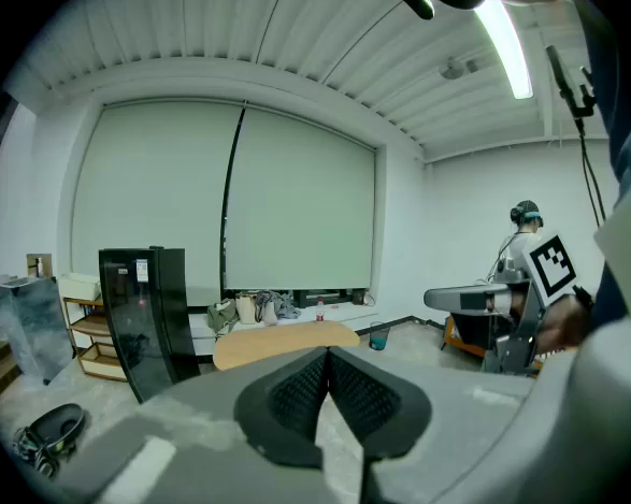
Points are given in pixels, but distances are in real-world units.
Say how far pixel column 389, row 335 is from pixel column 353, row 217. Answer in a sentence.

The Euclidean distance from pixel column 389, row 335 to pixel column 353, row 217 measures 1.56 m.

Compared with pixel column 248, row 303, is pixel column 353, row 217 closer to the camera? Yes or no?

no

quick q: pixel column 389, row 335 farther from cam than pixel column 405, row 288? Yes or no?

no

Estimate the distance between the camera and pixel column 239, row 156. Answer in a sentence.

The camera sees pixel column 239, row 156 at a depth of 1.37 m.

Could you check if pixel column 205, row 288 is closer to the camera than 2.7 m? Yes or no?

yes

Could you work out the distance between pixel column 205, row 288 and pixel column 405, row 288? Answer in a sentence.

Measured point to point, pixel column 205, row 288 and pixel column 405, row 288 are 2.44 m apart.

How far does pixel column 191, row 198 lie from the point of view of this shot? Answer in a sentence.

The range from the camera to pixel column 191, row 198 is 1.20 m.

